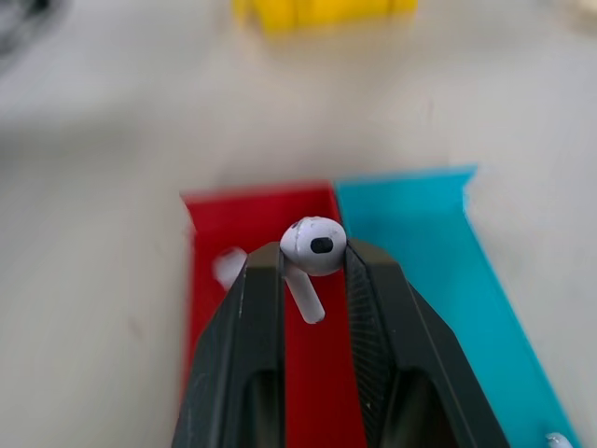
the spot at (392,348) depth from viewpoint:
6 centimetres
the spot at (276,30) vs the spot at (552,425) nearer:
the spot at (552,425)
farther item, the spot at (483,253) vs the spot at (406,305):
the spot at (483,253)
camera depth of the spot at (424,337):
6 centimetres
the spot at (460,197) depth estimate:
20 centimetres
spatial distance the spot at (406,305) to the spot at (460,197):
15 centimetres
